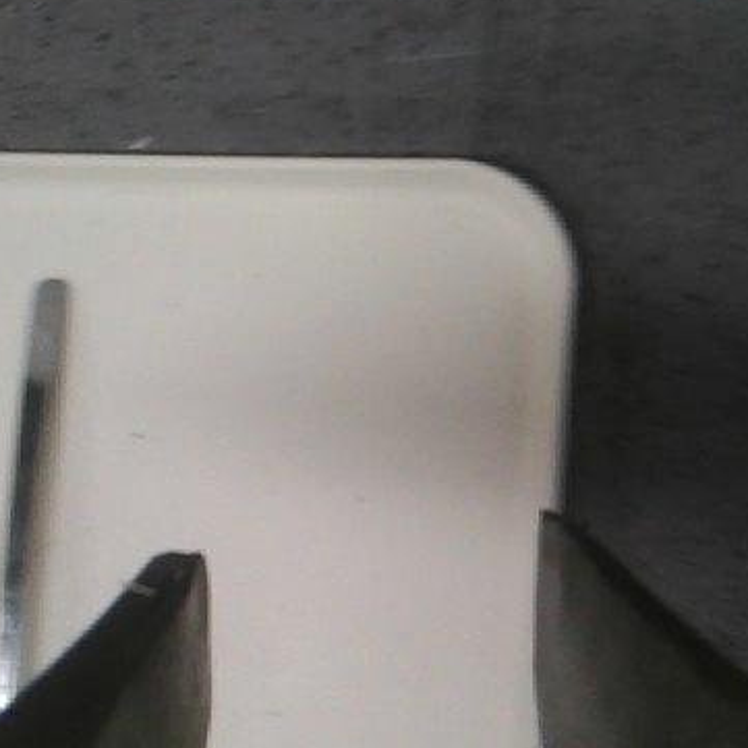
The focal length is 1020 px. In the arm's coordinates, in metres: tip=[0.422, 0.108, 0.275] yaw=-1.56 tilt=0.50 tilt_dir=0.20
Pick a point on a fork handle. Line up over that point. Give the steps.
Fork handle: at (30, 471)
Spot straight below the gripper: (439, 538)
Gap right in the image ~ -0.108 m
Gap up in the image ~ 0.019 m
Image right, in the arm's axes = (cos(yaw), sin(yaw)) = (cos(-1.56), sin(-1.56)) = (0.011, -1.000)
Image up, in the arm's axes = (-sin(yaw), cos(yaw)) = (1.000, 0.011)
Move = gap right * image right + gap up * image up = -0.108 * (0.011, -1.000) + 0.019 * (1.000, 0.011) = (0.018, 0.108) m
New position = tip + move = (0.422, 0.108) + (0.018, 0.108) = (0.440, 0.216) m
Distance to move = sqrt(0.018**2 + 0.108**2) = 0.109 m
Lined up already (within 0.02 m)? 0.109 >= 0.02, so no
